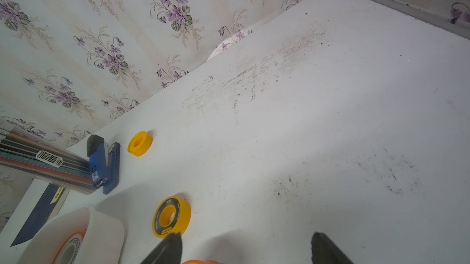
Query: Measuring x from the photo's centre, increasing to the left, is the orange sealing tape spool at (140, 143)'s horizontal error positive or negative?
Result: positive
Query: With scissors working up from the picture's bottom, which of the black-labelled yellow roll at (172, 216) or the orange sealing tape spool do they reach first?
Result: the black-labelled yellow roll
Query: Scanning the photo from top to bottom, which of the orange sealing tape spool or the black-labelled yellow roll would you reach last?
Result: the black-labelled yellow roll
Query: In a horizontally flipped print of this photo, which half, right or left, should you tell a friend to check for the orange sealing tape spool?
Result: right
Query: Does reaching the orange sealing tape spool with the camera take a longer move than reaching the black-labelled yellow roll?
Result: yes
